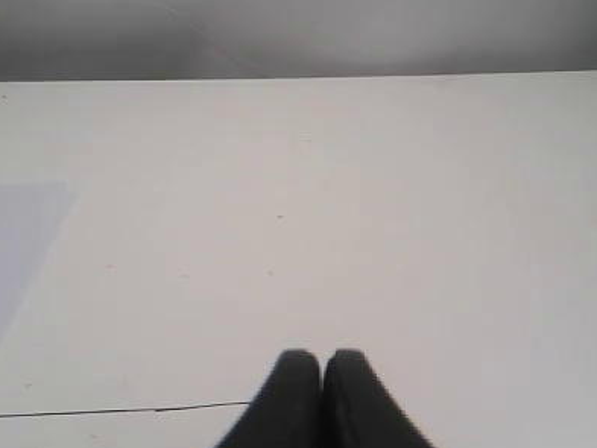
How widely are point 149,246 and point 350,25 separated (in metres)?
0.336

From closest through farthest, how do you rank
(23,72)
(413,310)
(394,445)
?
(394,445) < (413,310) < (23,72)

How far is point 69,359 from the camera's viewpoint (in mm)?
378

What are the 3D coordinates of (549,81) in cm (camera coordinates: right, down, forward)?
(22.3, -12.7, 66.7)

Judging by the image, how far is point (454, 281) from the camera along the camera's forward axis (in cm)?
42.6

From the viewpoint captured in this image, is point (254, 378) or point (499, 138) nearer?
point (254, 378)

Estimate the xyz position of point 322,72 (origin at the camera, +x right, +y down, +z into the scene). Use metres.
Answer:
(0.023, -0.146, 0.718)

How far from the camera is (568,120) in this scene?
59.8 centimetres

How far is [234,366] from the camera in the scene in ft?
1.216

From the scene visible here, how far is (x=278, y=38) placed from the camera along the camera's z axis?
0.703 meters

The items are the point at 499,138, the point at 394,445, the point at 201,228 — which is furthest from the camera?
the point at 499,138

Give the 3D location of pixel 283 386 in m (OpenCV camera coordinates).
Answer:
(-0.002, 0.022, 0.101)

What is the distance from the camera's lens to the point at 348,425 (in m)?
0.090

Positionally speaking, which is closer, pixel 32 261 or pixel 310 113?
pixel 32 261

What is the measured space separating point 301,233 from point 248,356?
0.113 m

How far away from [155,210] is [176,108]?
0.160 m

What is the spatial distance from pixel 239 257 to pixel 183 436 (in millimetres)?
137

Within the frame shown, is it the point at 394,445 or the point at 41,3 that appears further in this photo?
the point at 41,3

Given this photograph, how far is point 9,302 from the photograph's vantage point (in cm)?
41.6

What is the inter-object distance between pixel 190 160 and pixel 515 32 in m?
0.337

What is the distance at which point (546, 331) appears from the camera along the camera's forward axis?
389 millimetres

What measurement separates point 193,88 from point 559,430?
0.444 m

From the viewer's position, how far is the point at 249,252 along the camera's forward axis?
0.453m
